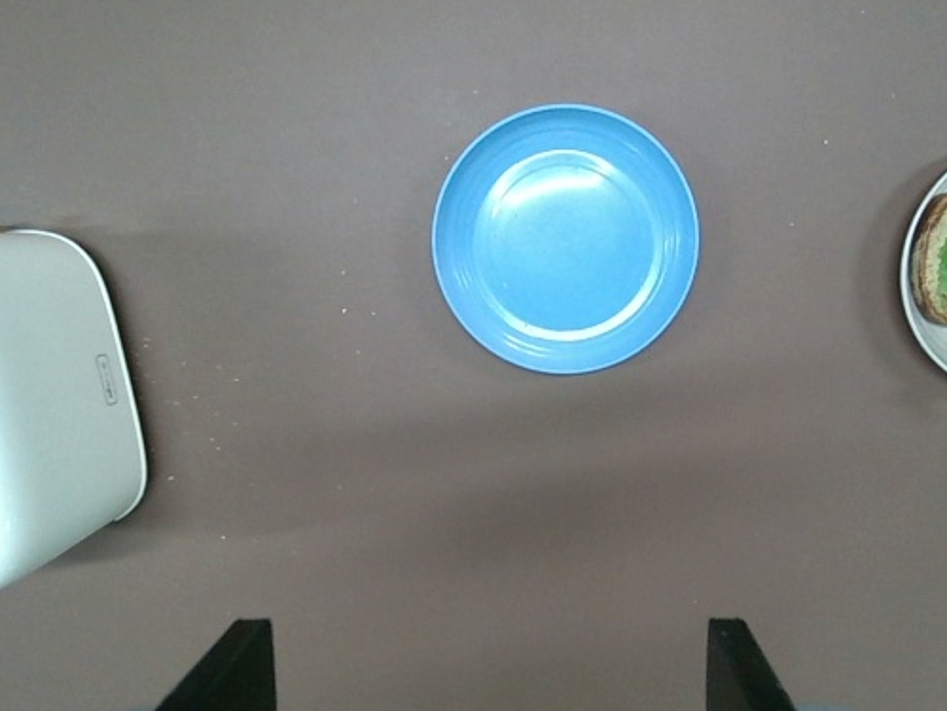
### Along the direction of approach, how far does the blue plate at (x=565, y=218) lie ahead of the tips?
About 41.0 centimetres

### Report the distance the toaster at (x=35, y=433) lies ahead of the fingertips along the gripper's heading.
About 28.8 centimetres

### how far left right up down to get on the blue plate at (x=565, y=218)
2.9 centimetres right and 13.0 centimetres up

